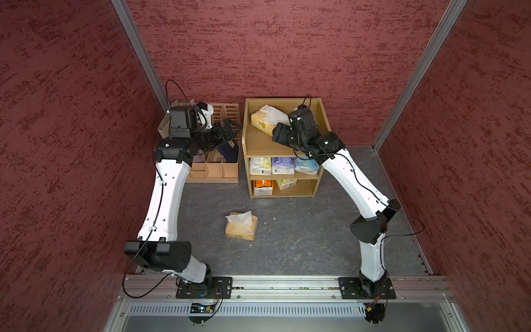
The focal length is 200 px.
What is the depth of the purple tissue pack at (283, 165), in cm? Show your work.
Opposite edges: (271, 165), (295, 165)
True span ≈ 10.5 cm
Span in the image = 295 − 271 = 24 px
Depth = focal length × true span / span in the image = 200 × 10.5 / 24 = 87.5 cm
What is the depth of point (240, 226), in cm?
85.2
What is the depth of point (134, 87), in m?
0.817
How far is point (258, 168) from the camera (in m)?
0.837
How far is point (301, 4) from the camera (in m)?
0.719
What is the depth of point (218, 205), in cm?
98.0
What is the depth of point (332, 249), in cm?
85.5
